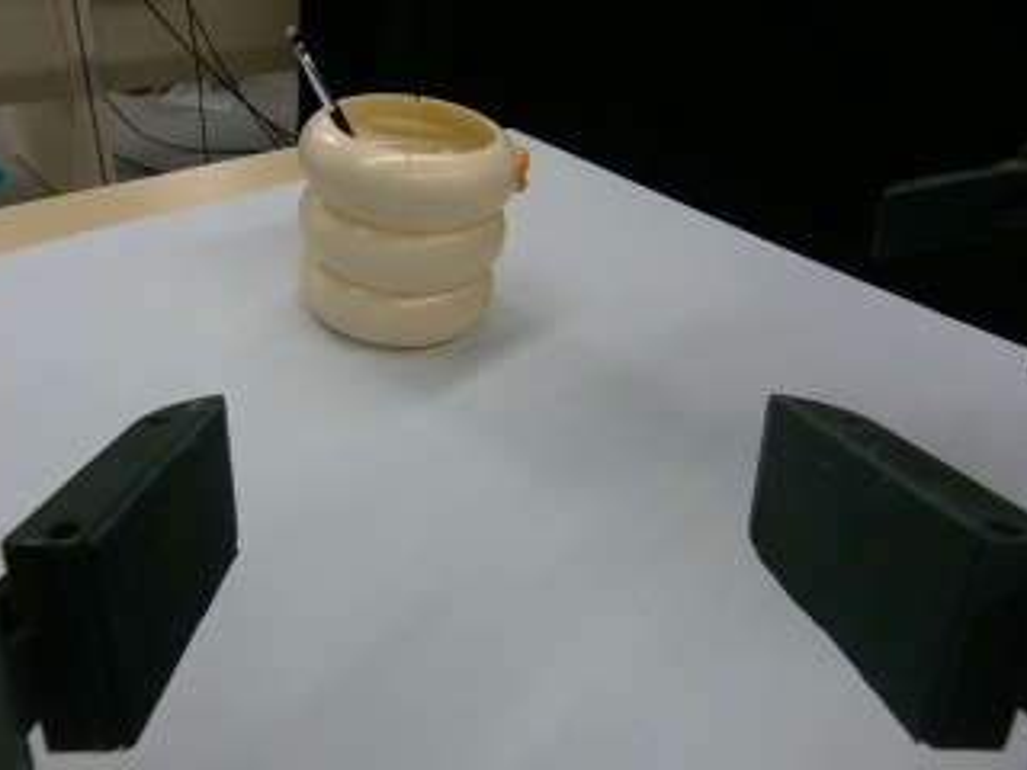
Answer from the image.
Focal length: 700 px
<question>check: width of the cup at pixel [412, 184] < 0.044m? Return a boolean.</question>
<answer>False</answer>
